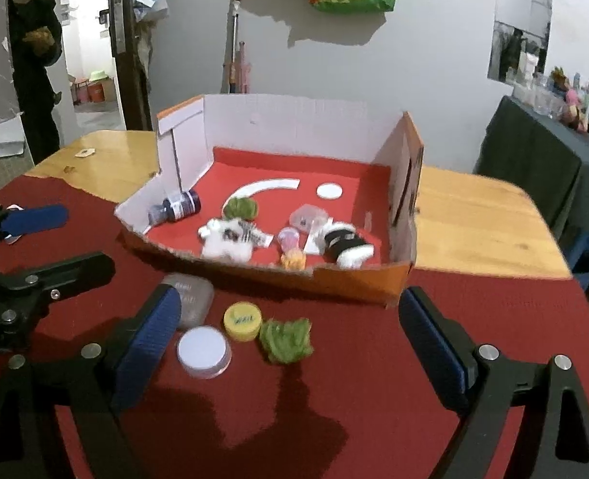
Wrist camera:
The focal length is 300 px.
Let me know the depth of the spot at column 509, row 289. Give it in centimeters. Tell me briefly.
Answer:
I'd estimate 24 cm.
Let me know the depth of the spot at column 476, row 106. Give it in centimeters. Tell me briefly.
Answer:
I'd estimate 99 cm.
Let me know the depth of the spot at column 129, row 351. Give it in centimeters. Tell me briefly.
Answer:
I'd estimate 7 cm.
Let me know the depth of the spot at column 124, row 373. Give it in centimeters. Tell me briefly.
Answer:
I'd estimate 7 cm.
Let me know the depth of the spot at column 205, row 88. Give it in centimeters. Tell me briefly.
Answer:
I'd estimate 118 cm.
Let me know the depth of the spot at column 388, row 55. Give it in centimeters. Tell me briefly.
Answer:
I'd estimate 96 cm.
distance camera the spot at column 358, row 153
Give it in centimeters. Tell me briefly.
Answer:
Its depth is about 36 cm.
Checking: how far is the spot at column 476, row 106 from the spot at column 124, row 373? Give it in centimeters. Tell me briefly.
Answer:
Roughly 136 cm in a straight line.
